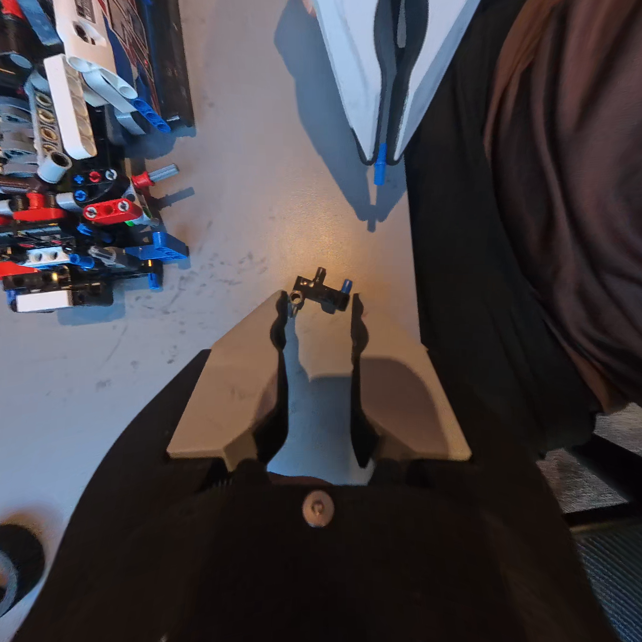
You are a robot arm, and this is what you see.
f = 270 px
Question: Which object, the surface at <39, 596> or the surface at <31, 253>, has more distance to the camera?
Answer: The surface at <31, 253>

Question: How far off is the surface at <83, 484> from the surface at <275, 115>?
Answer: 9.5 in

Question: quick q: the surface at <633, 192> under 4 in from the cam?
Answer: No

Question: Depth reading at the surface at <107, 345>?
Answer: 6.2 in

Question: Please tell me the depth of the surface at <161, 130> as seen from the camera.
Answer: 6.0 in

